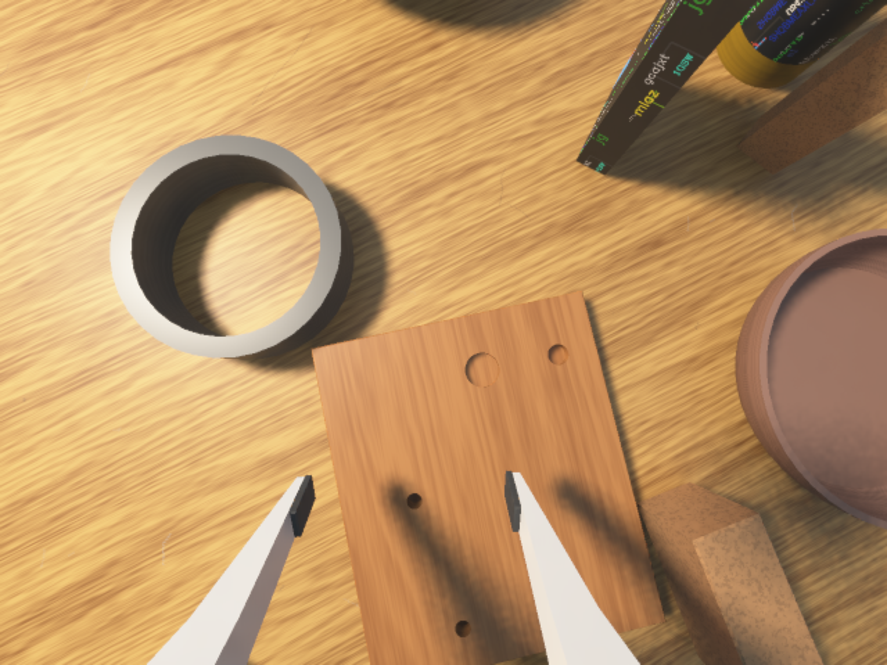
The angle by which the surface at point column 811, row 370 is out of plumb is 90 degrees.
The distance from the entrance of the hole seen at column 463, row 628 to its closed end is 7 mm.
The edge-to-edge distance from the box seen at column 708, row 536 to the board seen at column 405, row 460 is 5 mm.
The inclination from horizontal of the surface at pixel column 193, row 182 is 90 degrees.
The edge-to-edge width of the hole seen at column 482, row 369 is 15 mm.
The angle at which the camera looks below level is 85 degrees.
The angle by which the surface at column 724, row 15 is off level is 90 degrees.
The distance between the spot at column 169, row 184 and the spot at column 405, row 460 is 153 mm.
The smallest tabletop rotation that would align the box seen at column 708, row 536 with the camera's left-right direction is 70 degrees.
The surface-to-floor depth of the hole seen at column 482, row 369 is 3 mm.
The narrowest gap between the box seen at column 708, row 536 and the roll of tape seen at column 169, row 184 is 160 mm.
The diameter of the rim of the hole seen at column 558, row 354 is 9 mm.
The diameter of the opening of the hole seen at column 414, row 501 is 6 mm.
